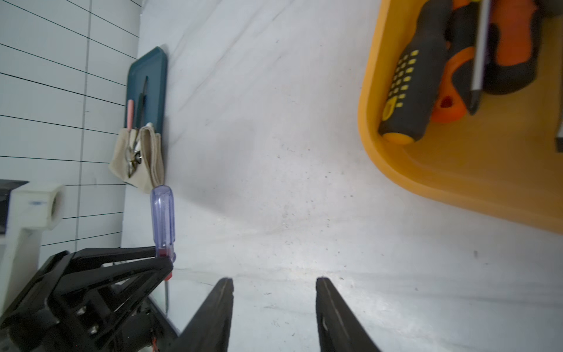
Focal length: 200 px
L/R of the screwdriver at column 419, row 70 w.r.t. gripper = right
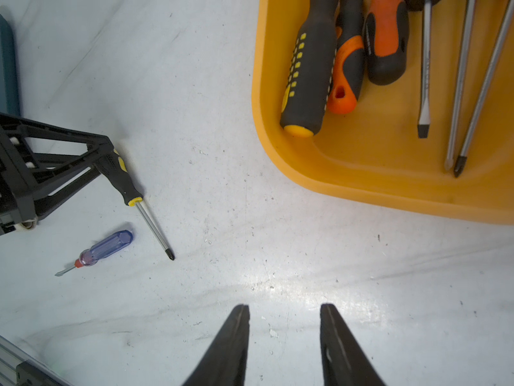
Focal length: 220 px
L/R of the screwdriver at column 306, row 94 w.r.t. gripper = right
